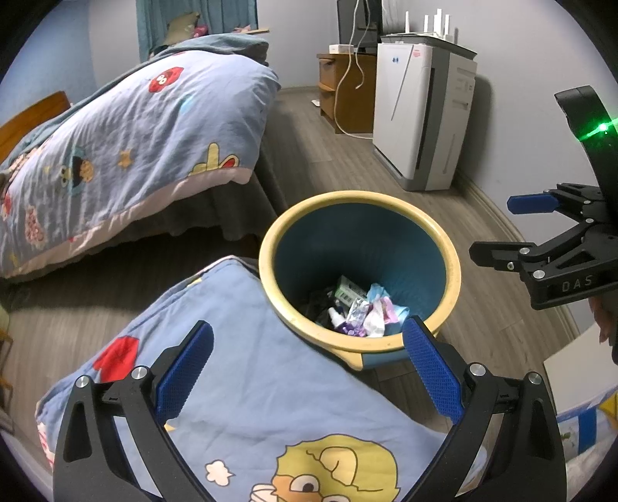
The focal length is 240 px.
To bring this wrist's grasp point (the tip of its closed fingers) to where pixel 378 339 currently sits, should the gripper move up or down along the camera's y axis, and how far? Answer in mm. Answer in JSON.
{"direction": "down", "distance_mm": 47}

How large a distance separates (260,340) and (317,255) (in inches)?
7.96

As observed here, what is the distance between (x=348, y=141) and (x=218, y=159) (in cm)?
107.3

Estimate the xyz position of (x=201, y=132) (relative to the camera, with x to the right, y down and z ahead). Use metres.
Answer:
(-0.152, -0.173, 0.277)

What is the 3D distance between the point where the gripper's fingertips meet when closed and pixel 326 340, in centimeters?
9.9

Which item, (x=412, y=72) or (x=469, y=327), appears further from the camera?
(x=412, y=72)

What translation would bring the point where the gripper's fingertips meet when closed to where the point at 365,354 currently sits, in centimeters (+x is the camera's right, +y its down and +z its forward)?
(5.4, 5.9, 7.8)

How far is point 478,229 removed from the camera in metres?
0.70

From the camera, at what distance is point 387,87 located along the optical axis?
74.1 cm

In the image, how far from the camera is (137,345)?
0.756 ft

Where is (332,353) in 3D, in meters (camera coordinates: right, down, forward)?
(0.024, 0.104, 0.235)

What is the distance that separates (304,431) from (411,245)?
0.31 meters

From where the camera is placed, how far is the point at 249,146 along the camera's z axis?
29.8 cm

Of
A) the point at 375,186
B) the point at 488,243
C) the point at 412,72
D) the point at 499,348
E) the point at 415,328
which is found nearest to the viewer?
the point at 415,328

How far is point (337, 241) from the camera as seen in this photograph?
41.5 cm

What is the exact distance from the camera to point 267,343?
0.24 metres

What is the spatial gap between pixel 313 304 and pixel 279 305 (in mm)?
169

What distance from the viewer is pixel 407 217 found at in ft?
1.15

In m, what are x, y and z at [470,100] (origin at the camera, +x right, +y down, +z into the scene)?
(0.573, -0.547, 0.562)

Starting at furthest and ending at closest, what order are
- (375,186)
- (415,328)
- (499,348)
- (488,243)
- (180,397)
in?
1. (375,186)
2. (499,348)
3. (488,243)
4. (415,328)
5. (180,397)

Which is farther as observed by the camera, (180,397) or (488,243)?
(488,243)

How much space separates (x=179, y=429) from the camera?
17.5cm

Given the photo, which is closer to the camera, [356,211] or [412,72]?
[356,211]

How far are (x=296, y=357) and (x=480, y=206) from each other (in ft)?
2.95

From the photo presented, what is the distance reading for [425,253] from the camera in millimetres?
338

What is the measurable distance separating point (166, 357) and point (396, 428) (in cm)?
21.4

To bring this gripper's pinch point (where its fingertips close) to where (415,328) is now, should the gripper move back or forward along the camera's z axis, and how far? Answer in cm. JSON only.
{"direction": "back", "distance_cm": 3.5}
